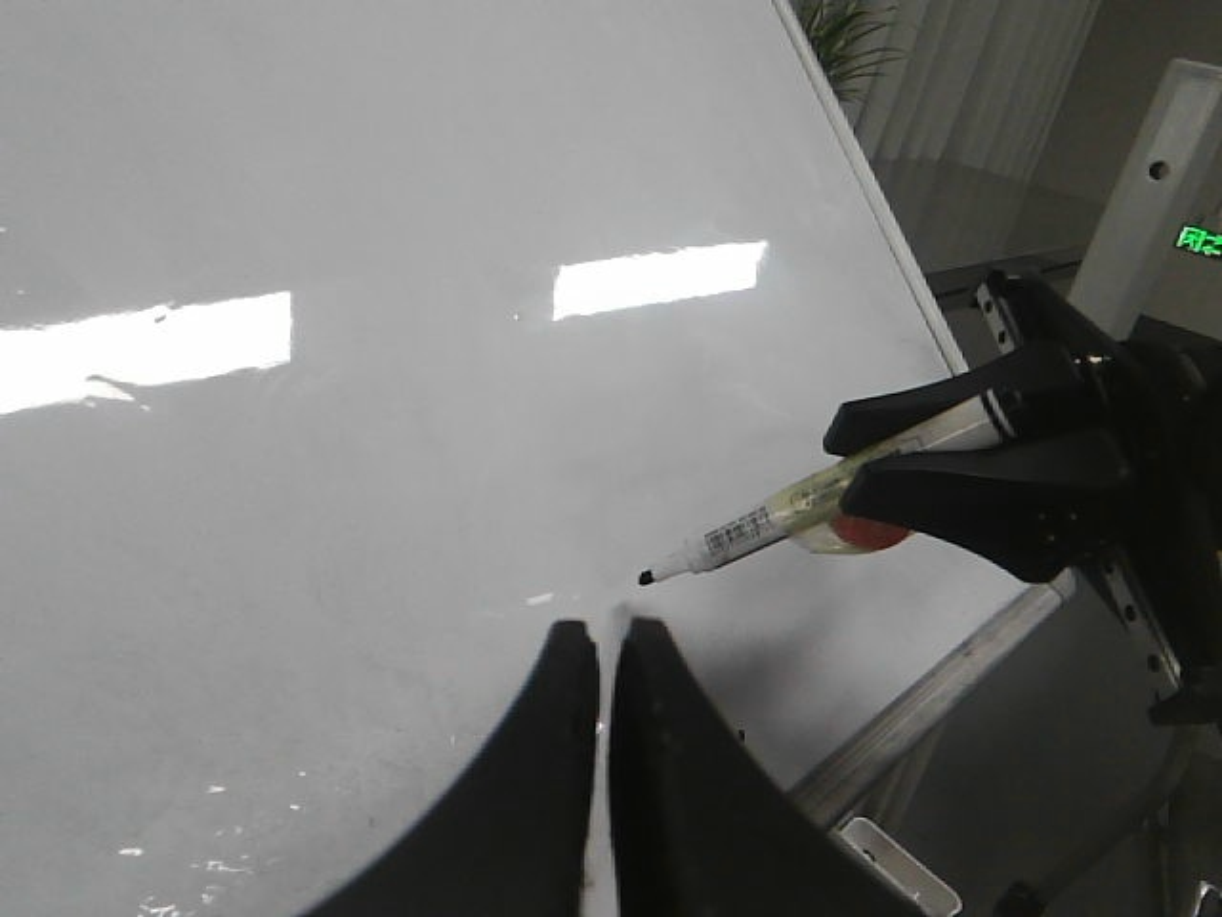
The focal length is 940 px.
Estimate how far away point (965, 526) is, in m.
0.284
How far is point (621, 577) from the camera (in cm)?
33.9
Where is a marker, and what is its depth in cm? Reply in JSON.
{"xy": [804, 514], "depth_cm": 30.0}
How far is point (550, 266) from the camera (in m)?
0.376
